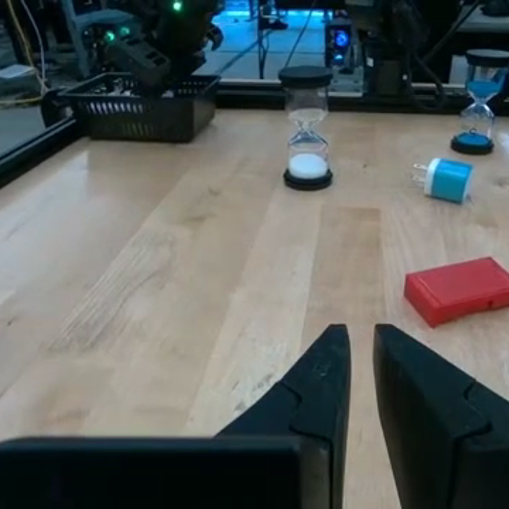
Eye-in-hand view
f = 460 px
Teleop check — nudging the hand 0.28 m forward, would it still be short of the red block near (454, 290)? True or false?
False.
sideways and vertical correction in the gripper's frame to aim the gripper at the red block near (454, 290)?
70 mm right, 52 mm down.
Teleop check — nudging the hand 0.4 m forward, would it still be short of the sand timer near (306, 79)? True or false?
False.
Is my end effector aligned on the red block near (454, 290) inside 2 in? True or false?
False.
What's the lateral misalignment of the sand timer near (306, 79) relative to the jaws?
18 mm left.
